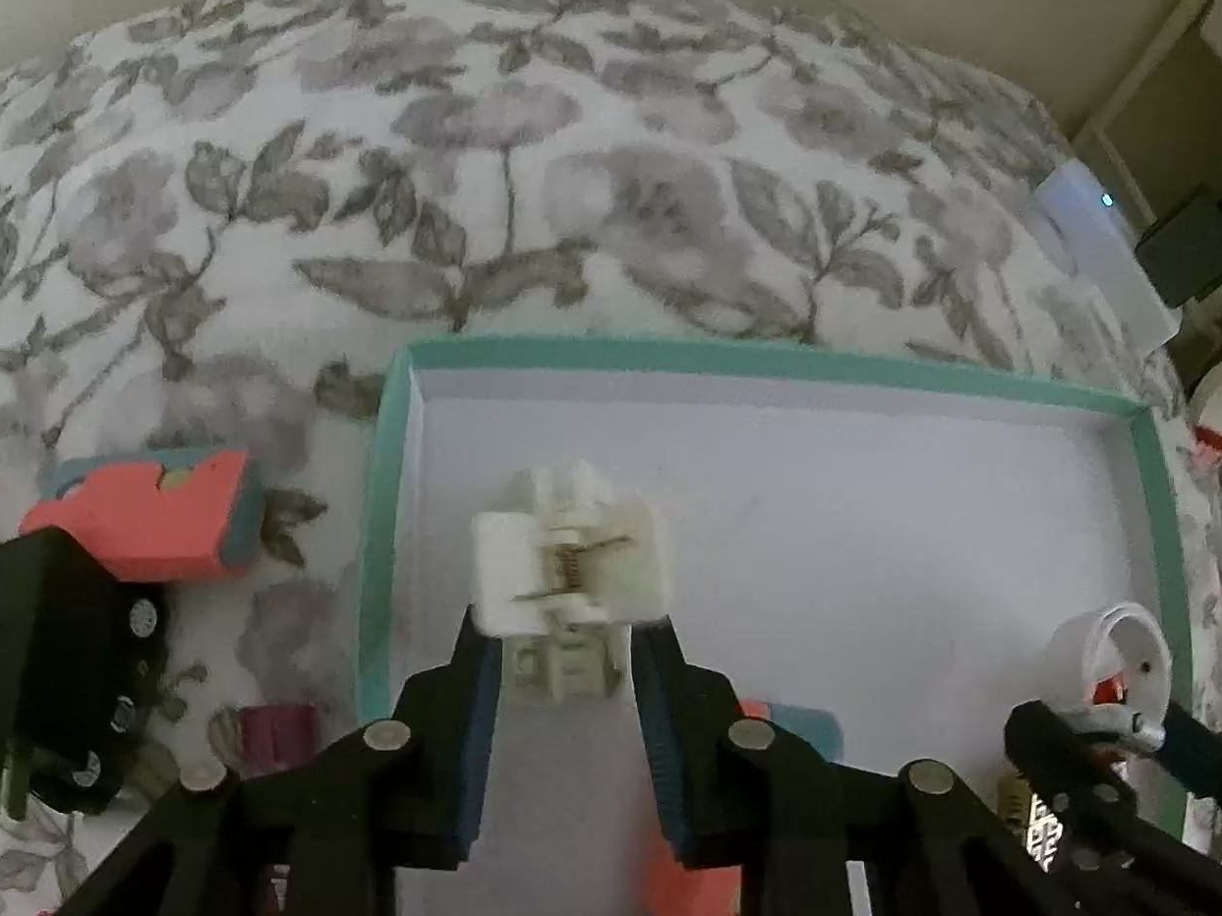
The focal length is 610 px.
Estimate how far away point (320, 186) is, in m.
0.191
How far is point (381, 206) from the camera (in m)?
0.188
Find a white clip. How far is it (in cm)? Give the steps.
Position in the image: (570, 562)
Edges: (474, 581), (669, 581)
Size in pixels = 669 - 474 = 195 px
Real size ~ 3.4 cm
Distance from the camera = focal length * real size / size in pixels = 610 * 3.4 / 195 = 10.6 cm
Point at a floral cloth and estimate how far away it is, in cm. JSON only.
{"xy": [188, 229], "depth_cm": 18.2}
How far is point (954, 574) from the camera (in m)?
0.163
